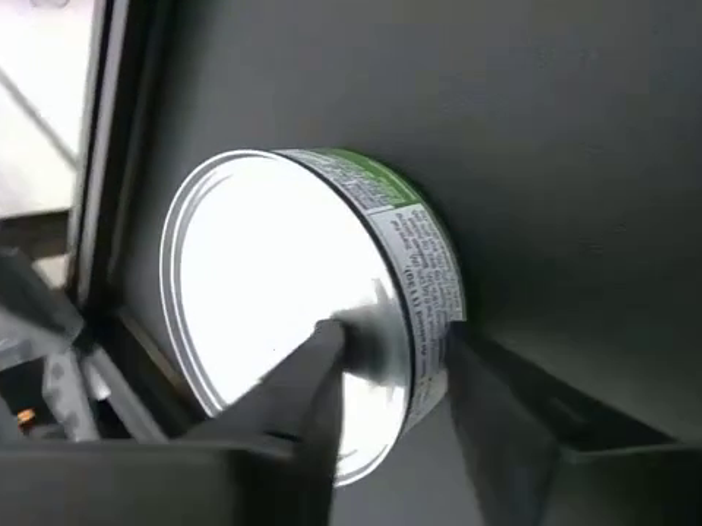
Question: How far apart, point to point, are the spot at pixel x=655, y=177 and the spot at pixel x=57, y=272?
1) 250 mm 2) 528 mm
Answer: 1

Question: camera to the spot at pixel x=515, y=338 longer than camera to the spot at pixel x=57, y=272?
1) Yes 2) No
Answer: 2

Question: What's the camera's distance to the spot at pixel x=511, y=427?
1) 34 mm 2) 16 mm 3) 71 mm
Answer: 3

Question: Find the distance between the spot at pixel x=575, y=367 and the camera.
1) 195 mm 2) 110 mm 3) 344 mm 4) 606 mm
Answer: 2

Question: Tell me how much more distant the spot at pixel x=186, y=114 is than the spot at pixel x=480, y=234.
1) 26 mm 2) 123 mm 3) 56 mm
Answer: 3

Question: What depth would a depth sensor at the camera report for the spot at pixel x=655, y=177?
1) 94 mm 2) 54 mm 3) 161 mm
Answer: 1

